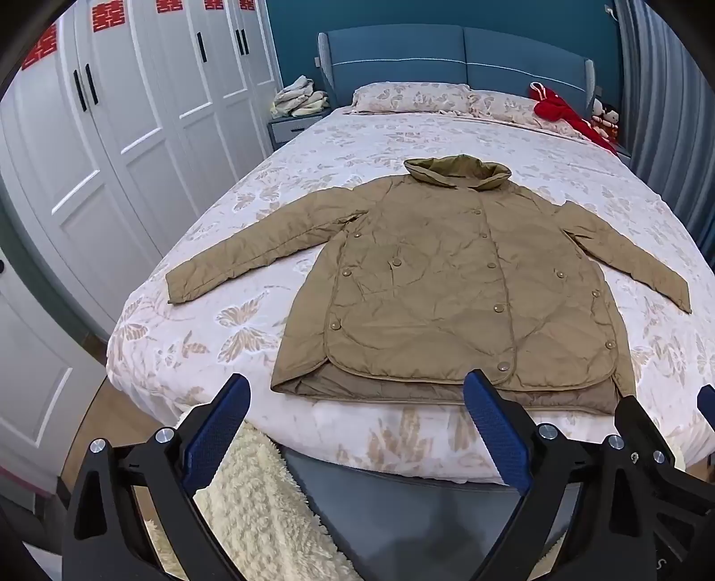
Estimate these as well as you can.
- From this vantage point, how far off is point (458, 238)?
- 42.9 cm
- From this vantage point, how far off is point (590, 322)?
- 28.6 cm
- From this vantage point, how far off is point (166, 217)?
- 105.3 cm
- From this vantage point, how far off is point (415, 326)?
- 33.1 cm
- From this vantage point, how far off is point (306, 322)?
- 36.4 cm
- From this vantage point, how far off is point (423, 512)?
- 23.3 cm
